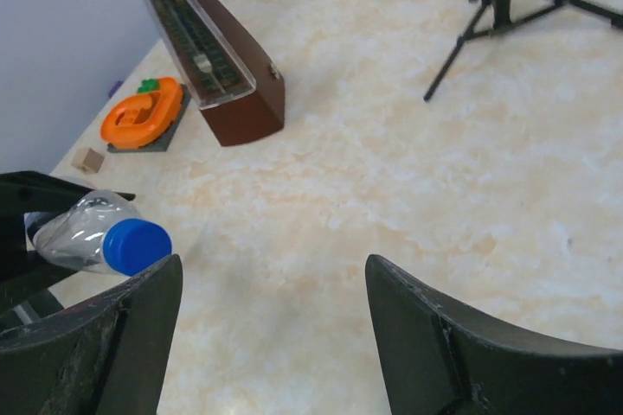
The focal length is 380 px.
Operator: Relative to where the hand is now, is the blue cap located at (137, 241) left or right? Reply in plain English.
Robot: In the photo, the blue cap located at (137, 241) is found to the left of the gripper.
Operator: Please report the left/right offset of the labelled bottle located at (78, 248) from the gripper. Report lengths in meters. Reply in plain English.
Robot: Measured left/right from the fingertips, the labelled bottle located at (78, 248) sits 0.115 m left.
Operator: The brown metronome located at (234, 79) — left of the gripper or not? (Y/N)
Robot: Y.
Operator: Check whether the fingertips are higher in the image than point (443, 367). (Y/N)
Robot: Y.
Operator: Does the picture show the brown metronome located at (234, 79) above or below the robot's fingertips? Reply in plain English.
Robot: In the picture, the brown metronome located at (234, 79) is above the robot's fingertips.
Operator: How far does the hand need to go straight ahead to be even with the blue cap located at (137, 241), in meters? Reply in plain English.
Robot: The blue cap located at (137, 241) lies ahead of the gripper tips, along the gripper axis, by 0.028 m.
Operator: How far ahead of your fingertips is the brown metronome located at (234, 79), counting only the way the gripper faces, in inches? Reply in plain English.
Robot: The approach depth from the fingertips to the brown metronome located at (234, 79) is about 11.8 in.
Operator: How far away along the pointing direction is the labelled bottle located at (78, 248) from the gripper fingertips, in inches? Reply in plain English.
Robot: Counting only the direction the gripper points, the labelled bottle located at (78, 248) is ahead of the jaw tips by 1.7 in.
